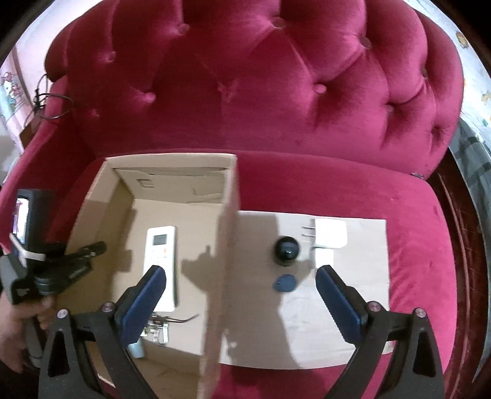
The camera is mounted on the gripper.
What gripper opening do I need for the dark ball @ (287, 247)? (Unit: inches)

I'd put it at 1.4 inches.

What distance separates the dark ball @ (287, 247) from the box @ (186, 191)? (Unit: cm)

My estimate is 17.8 centimeters.

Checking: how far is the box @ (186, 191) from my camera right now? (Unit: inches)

Approximately 11.7 inches.

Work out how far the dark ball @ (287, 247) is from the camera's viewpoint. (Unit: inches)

Around 9.5 inches.

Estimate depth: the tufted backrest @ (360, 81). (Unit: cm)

It's 24.4 centimeters away.

